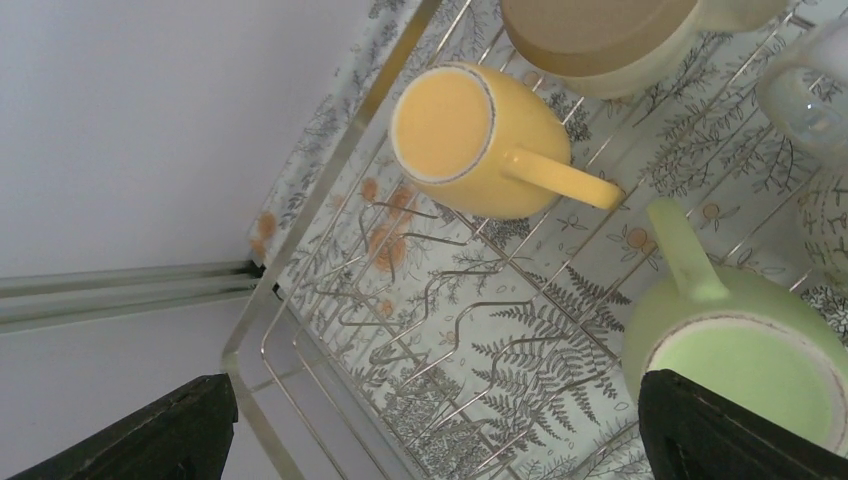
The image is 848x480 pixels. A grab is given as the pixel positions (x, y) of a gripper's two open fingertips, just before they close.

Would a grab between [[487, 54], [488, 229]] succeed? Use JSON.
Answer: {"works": true}

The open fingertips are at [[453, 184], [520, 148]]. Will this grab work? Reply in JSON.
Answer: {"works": false, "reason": "too_narrow"}

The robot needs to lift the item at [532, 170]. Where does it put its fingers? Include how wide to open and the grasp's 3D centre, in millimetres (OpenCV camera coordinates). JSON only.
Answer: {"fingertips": [[460, 222], [509, 61]], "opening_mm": 83, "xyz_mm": [30, -48, 219]}

